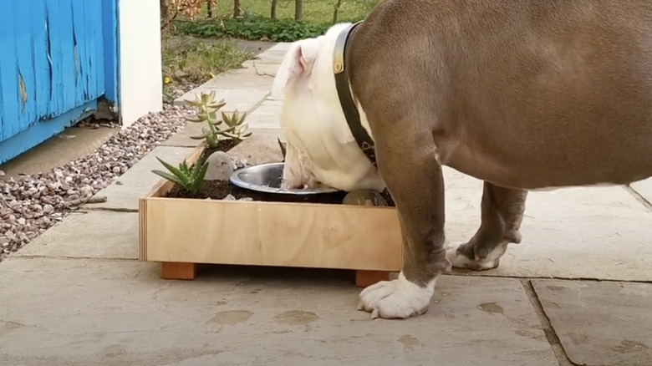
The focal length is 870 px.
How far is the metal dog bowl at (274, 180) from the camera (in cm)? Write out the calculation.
Endpoints: (234, 184), (335, 189)
Actual size ≈ 36.7 cm
Size in pixels = sqrt((335 - 234)^2 + (189 - 184)^2) = 101 px
Depth = focal length * actual size / size in pixels = 870 * 36.7 / 101 = 316.1 cm
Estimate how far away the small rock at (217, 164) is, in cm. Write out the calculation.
Endpoints: (207, 167), (234, 167)
Actual size ≈ 10.0 cm
Size in pixels = 234 - 207 = 27 px
Depth = focal length * actual size / size in pixels = 870 * 10.0 / 27 = 322.2 cm
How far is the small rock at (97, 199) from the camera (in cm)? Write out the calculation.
Endpoints: (87, 200), (107, 199)
Actual size ≈ 8.2 cm
Size in pixels = sqrt((107 - 87)^2 + (200 - 199)^2) = 20 px
Depth = focal length * actual size / size in pixels = 870 * 8.2 / 20 = 356.7 cm
